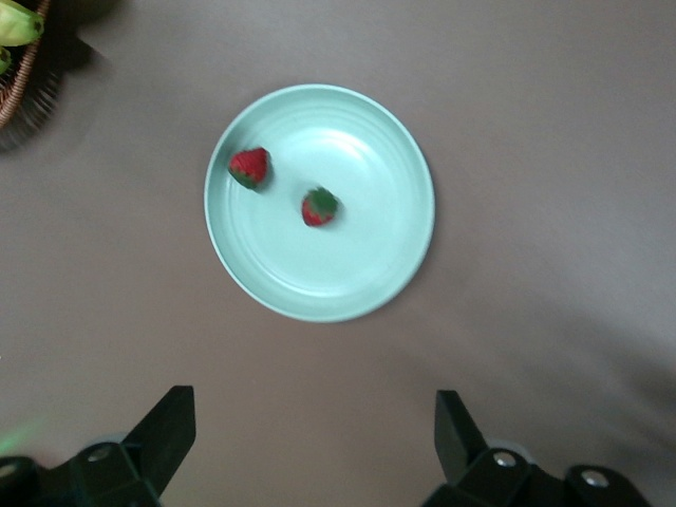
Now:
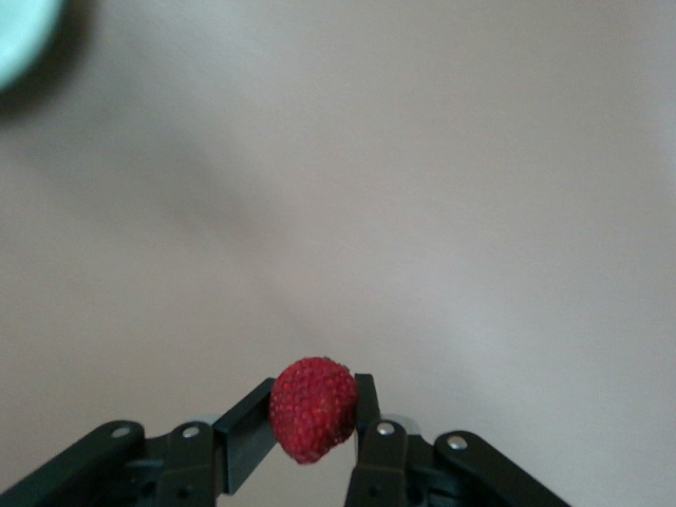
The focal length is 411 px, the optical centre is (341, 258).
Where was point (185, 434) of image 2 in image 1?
on the gripper
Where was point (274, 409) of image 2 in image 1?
on the gripper
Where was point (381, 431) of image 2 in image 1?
on the gripper
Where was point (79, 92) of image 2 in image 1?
[433, 268]
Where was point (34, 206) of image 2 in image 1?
[410, 354]
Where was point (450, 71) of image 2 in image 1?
out of view
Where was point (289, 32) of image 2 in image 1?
[598, 180]
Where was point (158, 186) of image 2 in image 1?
[503, 323]
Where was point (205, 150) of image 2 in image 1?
[537, 289]
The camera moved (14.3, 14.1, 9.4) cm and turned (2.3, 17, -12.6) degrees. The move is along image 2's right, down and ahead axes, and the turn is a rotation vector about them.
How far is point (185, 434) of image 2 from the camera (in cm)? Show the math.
In image 1: it moves with the camera, so can't triangulate
Estimated depth ≈ 11.0 cm
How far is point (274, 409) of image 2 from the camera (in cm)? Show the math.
In image 1: it moves with the camera, so can't triangulate
Estimated depth ≈ 13.6 cm
